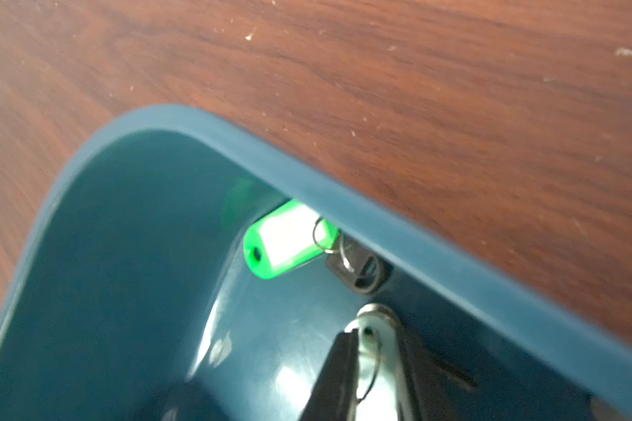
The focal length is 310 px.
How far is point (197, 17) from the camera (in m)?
0.171
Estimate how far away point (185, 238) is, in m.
0.108
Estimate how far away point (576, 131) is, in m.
0.096
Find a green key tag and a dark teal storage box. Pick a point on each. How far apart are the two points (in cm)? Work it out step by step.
Green key tag: at (280, 245), depth: about 11.5 cm
Dark teal storage box: at (139, 310), depth: about 10.7 cm
Offset in the image plane: about 5.1 cm
Depth offset = 11.5 - 10.7 = 0.8 cm
Distance = sqrt(offset in the image plane^2 + depth offset^2) = sqrt(5.1^2 + 0.8^2) = 5.2 cm
